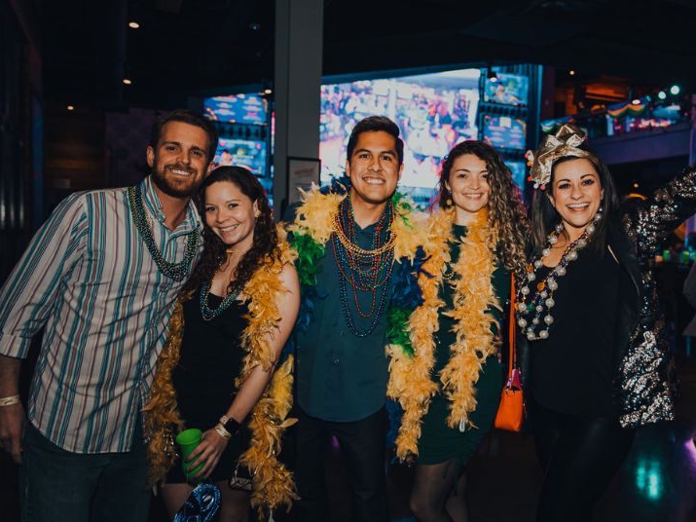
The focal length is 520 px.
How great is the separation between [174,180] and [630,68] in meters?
7.81

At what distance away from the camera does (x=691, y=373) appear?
538cm

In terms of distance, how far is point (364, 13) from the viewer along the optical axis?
21.7 ft

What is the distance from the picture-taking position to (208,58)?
7775 mm

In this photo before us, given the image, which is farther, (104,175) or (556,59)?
(104,175)

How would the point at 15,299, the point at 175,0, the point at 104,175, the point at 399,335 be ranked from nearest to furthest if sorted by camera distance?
the point at 15,299 → the point at 399,335 → the point at 175,0 → the point at 104,175

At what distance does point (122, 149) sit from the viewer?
11.7 m

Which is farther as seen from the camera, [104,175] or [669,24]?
[104,175]

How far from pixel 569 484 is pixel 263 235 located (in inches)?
48.4

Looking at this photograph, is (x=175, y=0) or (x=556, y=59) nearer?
(x=175, y=0)

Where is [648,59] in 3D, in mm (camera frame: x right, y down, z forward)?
(4266, -2850, 7269)

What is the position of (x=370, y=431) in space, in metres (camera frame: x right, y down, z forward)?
(0.07, 0.55, 1.69)

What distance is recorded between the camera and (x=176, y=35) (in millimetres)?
7276

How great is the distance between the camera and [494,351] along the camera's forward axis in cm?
182

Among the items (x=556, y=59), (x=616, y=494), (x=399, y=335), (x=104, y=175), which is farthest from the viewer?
(x=104, y=175)

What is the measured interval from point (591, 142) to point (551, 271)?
46.5ft

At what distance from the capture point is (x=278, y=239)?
5.81ft

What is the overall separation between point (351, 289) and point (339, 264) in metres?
0.10

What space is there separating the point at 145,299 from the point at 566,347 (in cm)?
127

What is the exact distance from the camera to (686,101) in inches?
450

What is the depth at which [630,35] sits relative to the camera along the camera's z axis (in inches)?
255

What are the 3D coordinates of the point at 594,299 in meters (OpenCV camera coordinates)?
(0.77, 0.12, 1.60)

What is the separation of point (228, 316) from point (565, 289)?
42.0 inches
